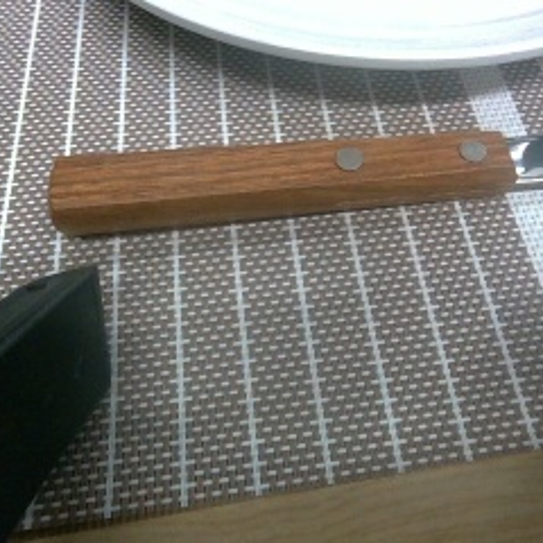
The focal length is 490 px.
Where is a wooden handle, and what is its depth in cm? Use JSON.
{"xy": [207, 186], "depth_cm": 10.1}
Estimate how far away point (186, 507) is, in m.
0.09
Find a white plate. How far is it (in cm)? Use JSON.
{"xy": [401, 35], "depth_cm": 12.3}
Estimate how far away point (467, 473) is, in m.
0.09
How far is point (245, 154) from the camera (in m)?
0.10
